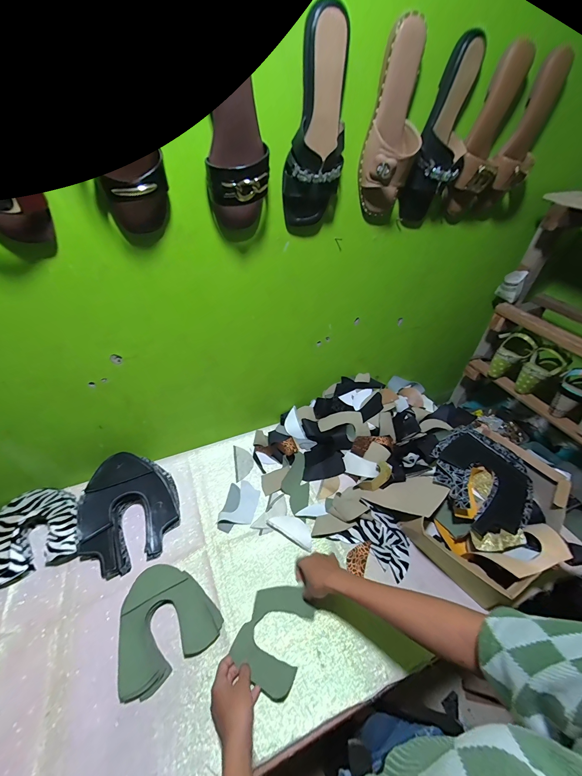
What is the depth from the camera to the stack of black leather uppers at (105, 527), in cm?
65.0
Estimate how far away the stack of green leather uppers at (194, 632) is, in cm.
53.2
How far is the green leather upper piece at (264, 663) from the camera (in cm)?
53.0
